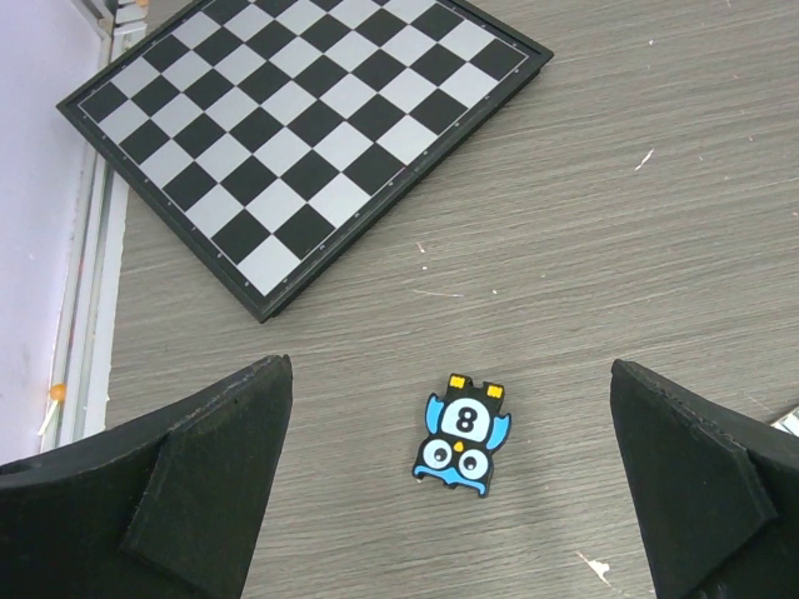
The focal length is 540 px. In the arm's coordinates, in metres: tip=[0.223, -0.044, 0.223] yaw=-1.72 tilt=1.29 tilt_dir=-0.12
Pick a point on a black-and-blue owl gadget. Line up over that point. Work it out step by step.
Black-and-blue owl gadget: pixel (464, 435)
Where the gripper would land: (486, 463)
Gap right in the image ~ -0.014 m
Gap up in the image ~ 0.016 m
Image right, in the arm's axes = (cos(yaw), sin(yaw)) = (cos(-1.72), sin(-1.72)) = (-0.149, -0.989)
Image up, in the arm's axes = (-sin(yaw), cos(yaw)) = (0.989, -0.149)
Move = gap right * image right + gap up * image up = -0.014 * (-0.149, -0.989) + 0.016 * (0.989, -0.149) = (0.018, 0.011) m
Target = tip + move = (0.223, -0.044) + (0.018, 0.011) = (0.241, -0.033) m
Distance to move = sqrt(0.018**2 + 0.011**2) = 0.021 m
Lined up before moving (within 0.02 m)? 0.021 >= 0.02, so no
